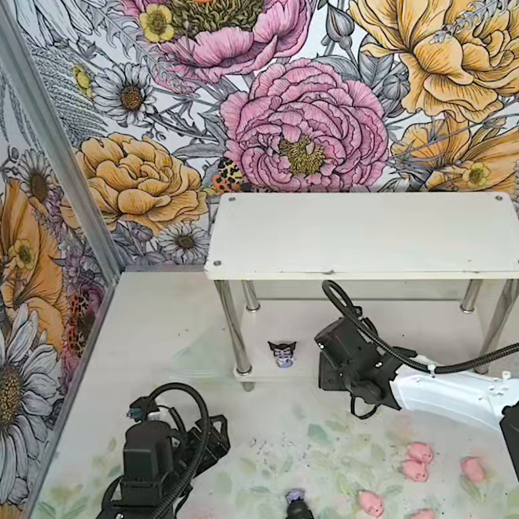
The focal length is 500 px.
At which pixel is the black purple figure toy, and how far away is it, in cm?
(297, 510), 83.8 cm
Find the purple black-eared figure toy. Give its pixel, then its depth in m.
(283, 355), 0.930 m
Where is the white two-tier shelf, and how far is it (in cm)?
(251, 240), 79.6 cm
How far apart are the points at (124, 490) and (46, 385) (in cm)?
45.7
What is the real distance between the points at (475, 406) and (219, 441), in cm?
39.7
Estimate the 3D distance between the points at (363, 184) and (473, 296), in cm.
33.8
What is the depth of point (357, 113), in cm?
97.1
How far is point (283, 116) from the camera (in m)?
0.970
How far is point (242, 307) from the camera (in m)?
1.056
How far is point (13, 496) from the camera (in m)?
0.870
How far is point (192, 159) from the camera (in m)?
1.034
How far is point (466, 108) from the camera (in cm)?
96.2
